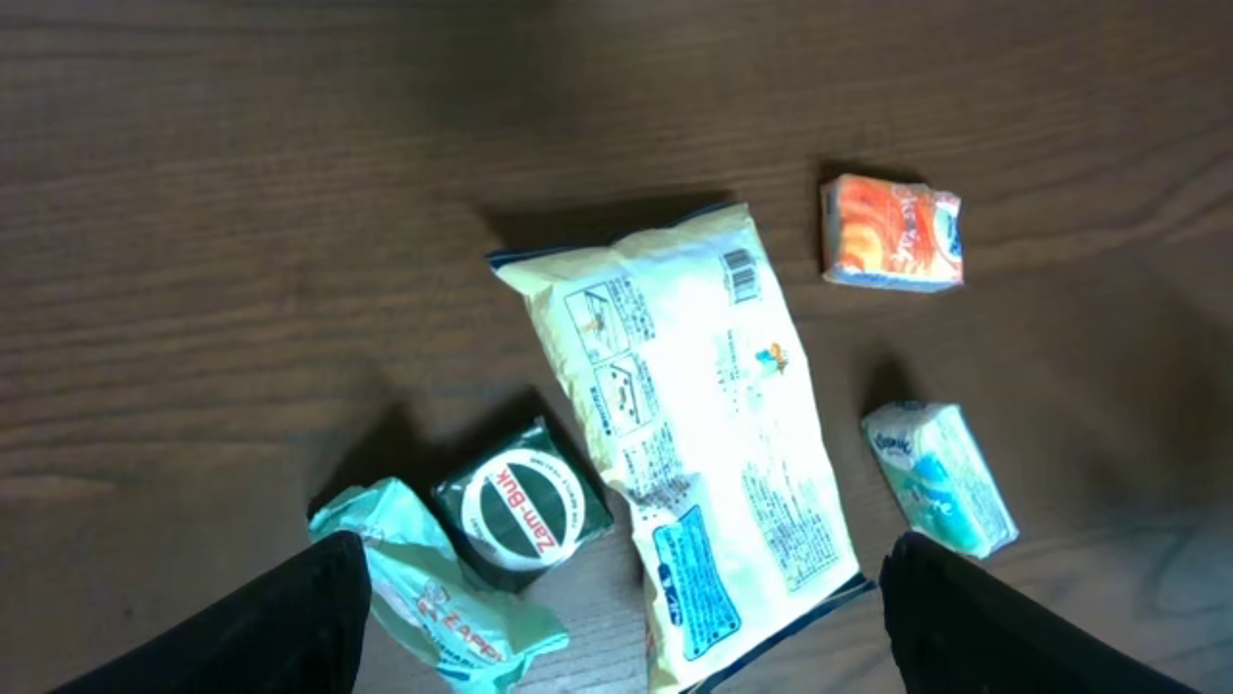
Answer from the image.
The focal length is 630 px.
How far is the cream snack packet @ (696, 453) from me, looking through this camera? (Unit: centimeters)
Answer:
28.9 cm or so.
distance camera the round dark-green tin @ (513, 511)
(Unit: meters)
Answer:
The round dark-green tin @ (513, 511) sits about 0.286 m away.
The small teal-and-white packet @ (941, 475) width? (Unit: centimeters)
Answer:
5.1 cm or so.
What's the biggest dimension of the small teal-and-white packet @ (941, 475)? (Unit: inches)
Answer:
I make the small teal-and-white packet @ (941, 475) about 3.2 in.
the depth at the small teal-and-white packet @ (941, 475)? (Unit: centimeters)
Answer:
Its depth is about 29.6 cm.
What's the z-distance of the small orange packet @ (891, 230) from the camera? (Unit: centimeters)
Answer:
Roughly 31.5 cm.
